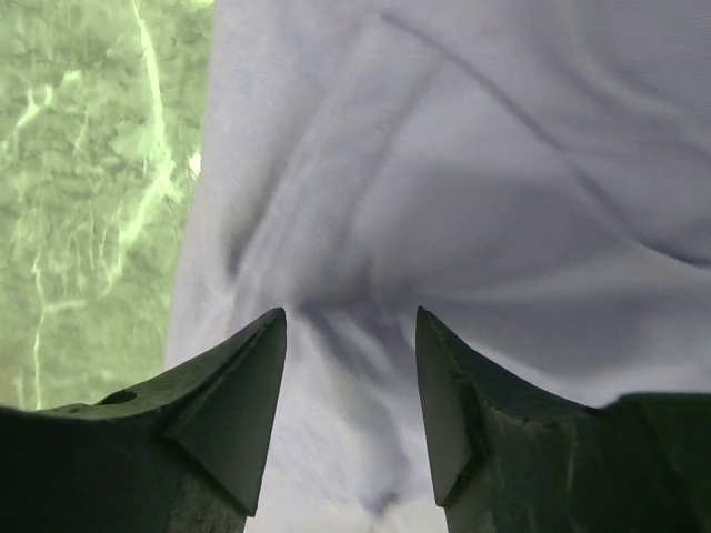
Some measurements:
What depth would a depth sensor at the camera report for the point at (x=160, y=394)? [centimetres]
7.7 centimeters

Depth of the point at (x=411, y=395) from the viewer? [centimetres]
18.0 centimeters

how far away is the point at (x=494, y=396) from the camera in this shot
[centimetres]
7.5 centimeters

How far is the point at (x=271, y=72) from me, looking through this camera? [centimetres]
13.6 centimeters

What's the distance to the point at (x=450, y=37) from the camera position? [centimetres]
12.1 centimeters

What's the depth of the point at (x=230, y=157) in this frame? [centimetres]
15.4 centimeters

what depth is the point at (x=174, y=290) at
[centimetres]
19.1 centimeters

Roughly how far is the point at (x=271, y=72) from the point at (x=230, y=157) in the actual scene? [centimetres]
3.4 centimeters

